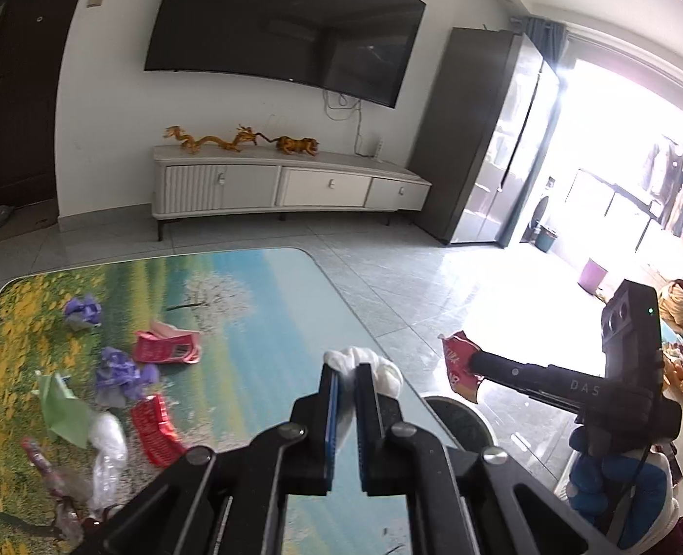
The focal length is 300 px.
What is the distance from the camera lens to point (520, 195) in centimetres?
235.5

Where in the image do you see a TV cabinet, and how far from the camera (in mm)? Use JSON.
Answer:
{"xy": [293, 184], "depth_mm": 1519}

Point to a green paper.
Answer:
(66, 411)

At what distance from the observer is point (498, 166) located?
1889 millimetres

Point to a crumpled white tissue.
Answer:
[375,367]

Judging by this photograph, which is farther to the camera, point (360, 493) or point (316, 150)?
point (316, 150)

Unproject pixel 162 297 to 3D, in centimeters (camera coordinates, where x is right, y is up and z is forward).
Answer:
(-24.2, -2.4, 35.3)

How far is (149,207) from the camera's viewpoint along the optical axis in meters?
1.364

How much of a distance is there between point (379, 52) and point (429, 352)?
1.747 metres

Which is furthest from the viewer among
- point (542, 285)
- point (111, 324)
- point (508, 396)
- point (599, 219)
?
point (599, 219)

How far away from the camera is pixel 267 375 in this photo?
0.995ft

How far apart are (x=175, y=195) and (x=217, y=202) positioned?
0.222m

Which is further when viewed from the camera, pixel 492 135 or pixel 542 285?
pixel 542 285

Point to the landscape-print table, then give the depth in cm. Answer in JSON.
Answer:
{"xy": [254, 296], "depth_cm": 40.3}

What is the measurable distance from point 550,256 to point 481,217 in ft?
5.904

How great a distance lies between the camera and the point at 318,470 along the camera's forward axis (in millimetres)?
64

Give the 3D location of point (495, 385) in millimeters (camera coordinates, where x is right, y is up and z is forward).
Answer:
(611, -425, 1023)

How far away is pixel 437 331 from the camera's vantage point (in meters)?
1.230

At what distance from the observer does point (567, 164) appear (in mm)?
2800

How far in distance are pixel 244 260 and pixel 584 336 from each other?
227.3cm

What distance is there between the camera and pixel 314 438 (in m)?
0.074
